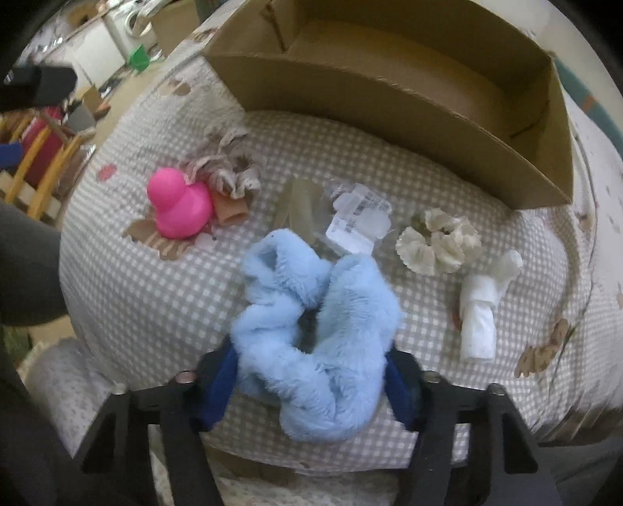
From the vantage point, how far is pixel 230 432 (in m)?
0.116

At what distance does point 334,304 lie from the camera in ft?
0.314

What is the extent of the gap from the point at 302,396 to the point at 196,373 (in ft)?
0.128

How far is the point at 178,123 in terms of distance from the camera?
6.71 inches

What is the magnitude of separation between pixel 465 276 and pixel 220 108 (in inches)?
9.67

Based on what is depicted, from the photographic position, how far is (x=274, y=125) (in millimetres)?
164

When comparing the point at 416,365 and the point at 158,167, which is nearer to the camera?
the point at 416,365

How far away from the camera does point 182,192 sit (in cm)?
13.1

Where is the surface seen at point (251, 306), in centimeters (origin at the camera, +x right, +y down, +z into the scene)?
(-2.5, 1.6, 10.0)

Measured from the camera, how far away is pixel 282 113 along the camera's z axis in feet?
0.550

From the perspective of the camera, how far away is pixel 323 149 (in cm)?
15.9

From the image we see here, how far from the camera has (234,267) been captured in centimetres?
13.6

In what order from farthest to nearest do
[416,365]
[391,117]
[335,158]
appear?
[335,158] > [391,117] > [416,365]

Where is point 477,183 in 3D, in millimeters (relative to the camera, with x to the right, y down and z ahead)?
(141, -73, 156)

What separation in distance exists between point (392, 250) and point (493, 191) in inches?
4.71

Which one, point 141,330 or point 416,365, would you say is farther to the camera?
point 141,330

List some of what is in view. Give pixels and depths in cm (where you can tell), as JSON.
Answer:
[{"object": "tagged clear packet", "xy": [351, 222]}, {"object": "fluffy light-blue scrunchie", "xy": [315, 311], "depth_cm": 10.6}, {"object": "open empty cardboard box", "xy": [389, 105], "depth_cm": 11.7}, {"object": "white rolled cloth", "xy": [481, 311], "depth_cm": 11.9}, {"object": "pink rubber duck", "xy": [179, 206], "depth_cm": 13.3}, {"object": "cream scrunchie", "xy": [438, 241], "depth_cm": 12.7}]

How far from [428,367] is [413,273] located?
0.197 feet
